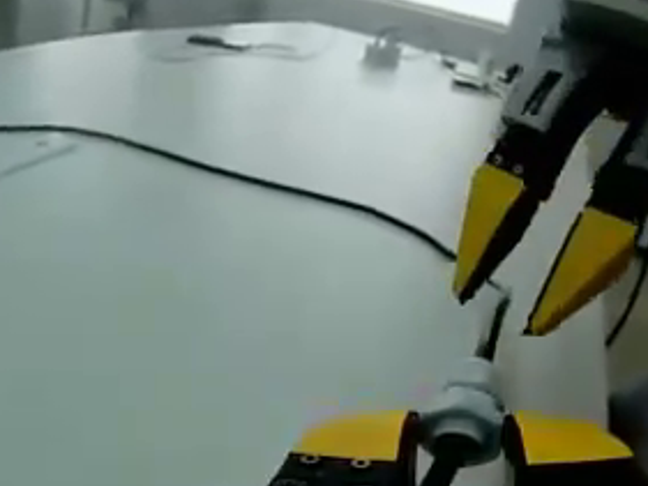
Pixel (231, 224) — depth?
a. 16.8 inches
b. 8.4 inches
a
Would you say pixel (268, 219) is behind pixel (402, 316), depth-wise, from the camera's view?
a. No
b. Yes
b
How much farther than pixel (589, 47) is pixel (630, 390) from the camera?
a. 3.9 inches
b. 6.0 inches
a
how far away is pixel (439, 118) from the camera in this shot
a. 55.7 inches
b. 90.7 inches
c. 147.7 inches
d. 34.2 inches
d
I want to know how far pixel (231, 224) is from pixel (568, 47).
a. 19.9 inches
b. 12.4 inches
b
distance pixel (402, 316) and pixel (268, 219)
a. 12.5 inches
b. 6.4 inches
b
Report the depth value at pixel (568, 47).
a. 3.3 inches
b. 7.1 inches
b
